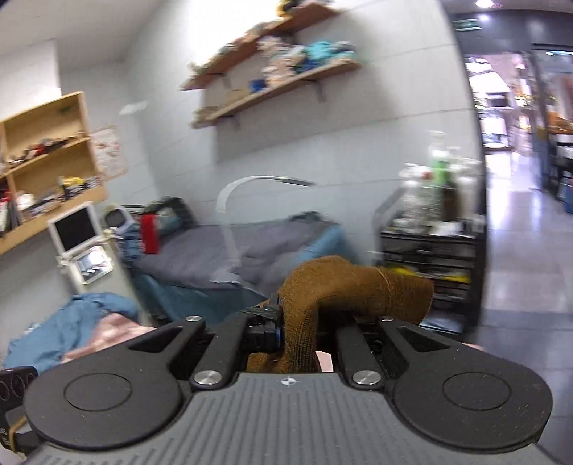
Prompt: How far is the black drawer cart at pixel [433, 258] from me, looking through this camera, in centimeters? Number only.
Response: 74.8

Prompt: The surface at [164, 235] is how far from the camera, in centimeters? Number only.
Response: 216.0

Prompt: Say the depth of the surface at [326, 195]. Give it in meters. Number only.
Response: 1.469

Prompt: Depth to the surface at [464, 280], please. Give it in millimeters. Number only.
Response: 700

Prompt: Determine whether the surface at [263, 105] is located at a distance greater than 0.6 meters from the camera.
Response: Yes

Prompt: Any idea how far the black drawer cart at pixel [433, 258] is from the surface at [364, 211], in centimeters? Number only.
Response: 64.5

